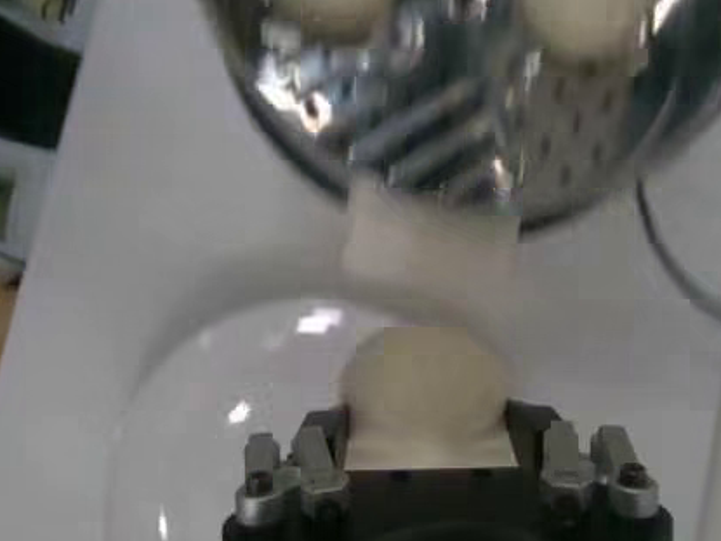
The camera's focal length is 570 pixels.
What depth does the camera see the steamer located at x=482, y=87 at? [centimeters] Close to 33.9 cm.
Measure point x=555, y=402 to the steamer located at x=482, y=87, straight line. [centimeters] I get 26.8 cm.
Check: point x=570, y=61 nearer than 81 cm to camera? Yes.
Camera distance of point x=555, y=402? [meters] That's 0.464 m.
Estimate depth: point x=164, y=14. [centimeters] Close to 50.1 cm.
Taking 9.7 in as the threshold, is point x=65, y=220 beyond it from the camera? Yes.
